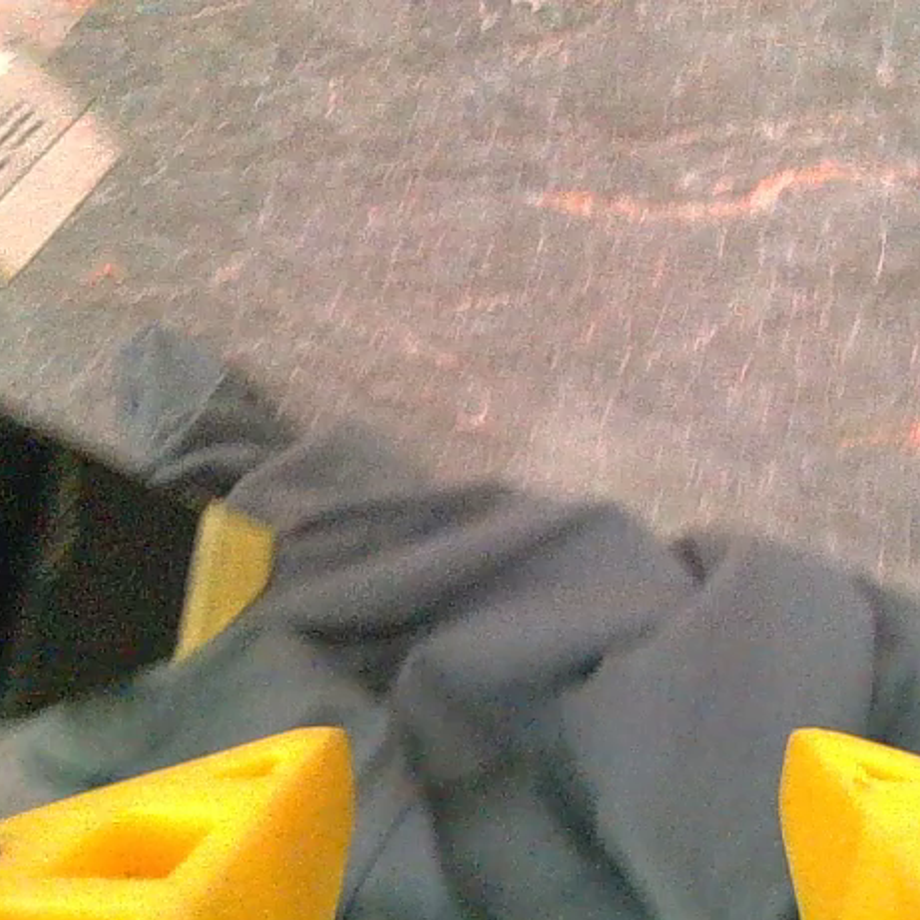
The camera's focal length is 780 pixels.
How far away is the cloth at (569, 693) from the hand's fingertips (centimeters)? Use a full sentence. The distance separating the cloth at (569, 693) from the fingertips is 11.2 centimeters.
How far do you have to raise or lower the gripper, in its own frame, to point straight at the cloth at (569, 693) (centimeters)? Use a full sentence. The up/down move of the end effector in its own frame that lines it up with the cloth at (569, 693) is 6.8 centimeters down.
